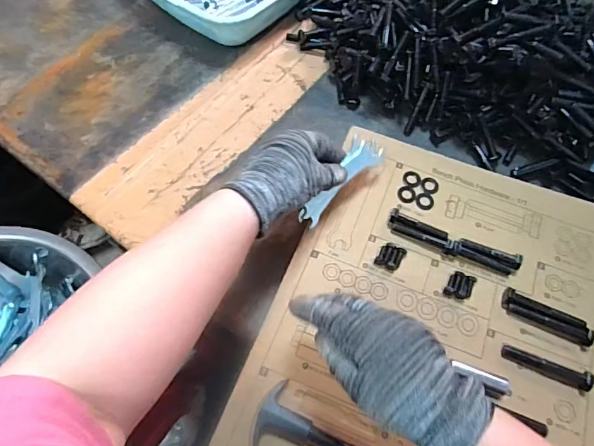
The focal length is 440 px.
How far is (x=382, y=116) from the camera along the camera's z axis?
0.532m

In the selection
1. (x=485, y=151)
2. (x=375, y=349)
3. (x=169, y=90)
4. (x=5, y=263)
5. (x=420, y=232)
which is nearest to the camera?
(x=375, y=349)

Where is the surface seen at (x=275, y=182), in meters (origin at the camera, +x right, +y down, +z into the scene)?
(-0.016, -0.032, 0.342)

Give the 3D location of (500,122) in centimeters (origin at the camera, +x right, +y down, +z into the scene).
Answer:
(24.4, -11.9, 50.6)

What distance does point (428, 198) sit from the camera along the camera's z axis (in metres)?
0.454

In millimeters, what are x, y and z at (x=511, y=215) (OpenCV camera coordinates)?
(226, -8, 446)

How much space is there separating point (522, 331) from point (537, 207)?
137 millimetres

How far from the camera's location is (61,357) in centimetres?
25.0

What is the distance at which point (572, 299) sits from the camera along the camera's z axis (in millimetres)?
404

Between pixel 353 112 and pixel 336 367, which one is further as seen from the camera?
pixel 353 112

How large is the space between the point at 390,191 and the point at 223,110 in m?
0.229

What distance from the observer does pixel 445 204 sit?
0.452 meters

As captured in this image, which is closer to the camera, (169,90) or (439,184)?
(439,184)

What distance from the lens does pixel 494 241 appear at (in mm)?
430

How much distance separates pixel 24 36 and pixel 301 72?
1.241 ft

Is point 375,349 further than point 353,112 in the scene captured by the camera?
No

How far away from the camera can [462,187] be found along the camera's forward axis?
18.13 inches

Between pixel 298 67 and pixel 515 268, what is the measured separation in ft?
1.184

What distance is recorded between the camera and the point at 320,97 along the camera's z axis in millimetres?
545

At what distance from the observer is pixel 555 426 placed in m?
0.358

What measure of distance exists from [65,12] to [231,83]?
0.269 metres

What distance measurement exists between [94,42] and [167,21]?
9.9cm

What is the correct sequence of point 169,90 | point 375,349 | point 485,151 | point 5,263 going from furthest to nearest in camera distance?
point 5,263, point 169,90, point 485,151, point 375,349
